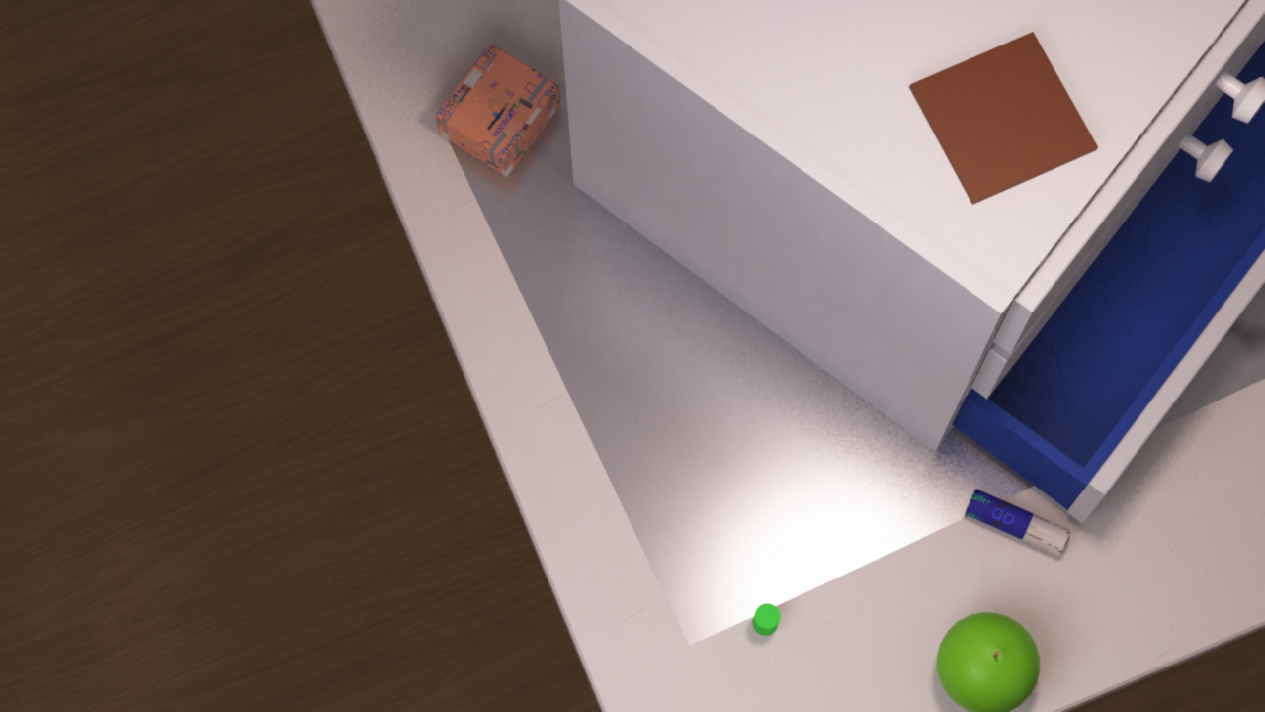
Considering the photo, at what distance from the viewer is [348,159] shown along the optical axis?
2338 millimetres

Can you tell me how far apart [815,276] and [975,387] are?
120 millimetres

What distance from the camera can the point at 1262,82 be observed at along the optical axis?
1.262 metres

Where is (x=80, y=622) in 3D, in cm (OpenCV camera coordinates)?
(-54.2, 26.2, 219.2)

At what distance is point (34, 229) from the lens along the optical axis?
2.316m

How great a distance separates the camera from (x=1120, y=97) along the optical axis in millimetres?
1218

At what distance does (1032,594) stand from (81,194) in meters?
1.270

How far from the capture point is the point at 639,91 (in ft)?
4.182

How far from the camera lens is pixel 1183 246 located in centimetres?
147.5

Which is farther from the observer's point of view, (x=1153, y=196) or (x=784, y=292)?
(x=1153, y=196)

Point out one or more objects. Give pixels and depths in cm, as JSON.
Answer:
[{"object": "battery", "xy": [1018, 522], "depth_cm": 141.5}, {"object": "cap", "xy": [766, 619], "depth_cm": 139.1}]

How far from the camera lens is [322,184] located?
2330 millimetres

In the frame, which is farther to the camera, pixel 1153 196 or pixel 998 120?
pixel 1153 196

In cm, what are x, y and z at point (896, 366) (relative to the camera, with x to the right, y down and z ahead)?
(16.1, 0.6, 136.2)

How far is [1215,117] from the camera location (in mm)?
1503

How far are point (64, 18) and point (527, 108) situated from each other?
1068 millimetres

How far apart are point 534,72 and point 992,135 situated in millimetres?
395

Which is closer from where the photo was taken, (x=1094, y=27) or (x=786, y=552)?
(x=1094, y=27)
